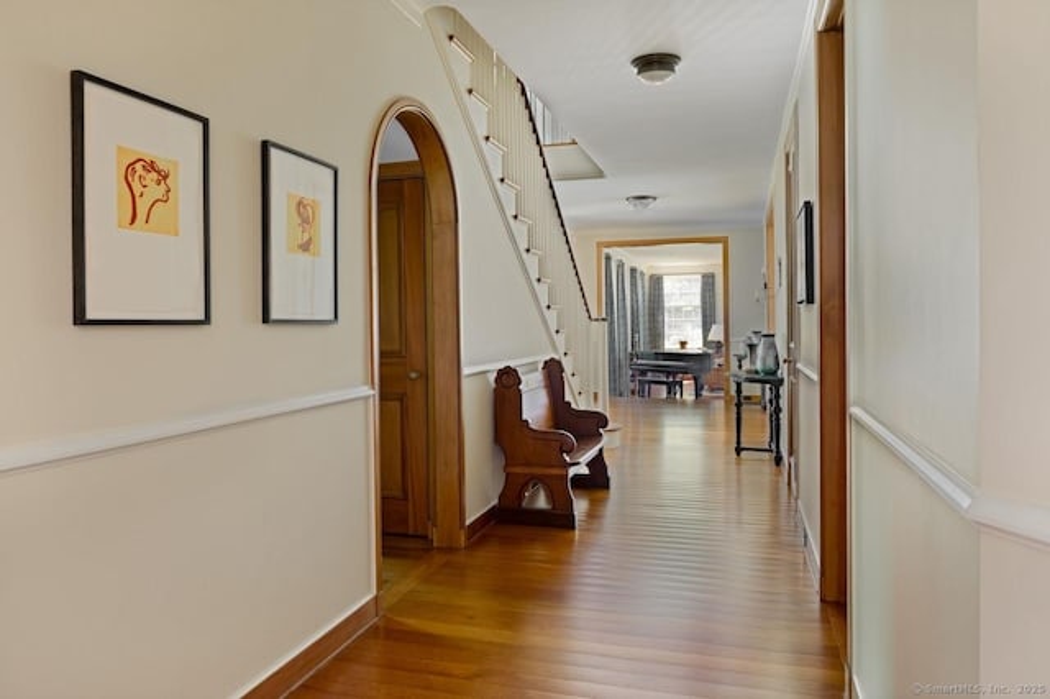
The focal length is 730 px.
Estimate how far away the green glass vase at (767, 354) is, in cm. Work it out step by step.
Edges: (767, 333), (767, 375)
Real size ≈ 34.1 cm
Size in the image = 375 - 333 = 42 px
Distance = focal length × real size / size in the image = 730 × 34.1 / 42 = 592.7 cm
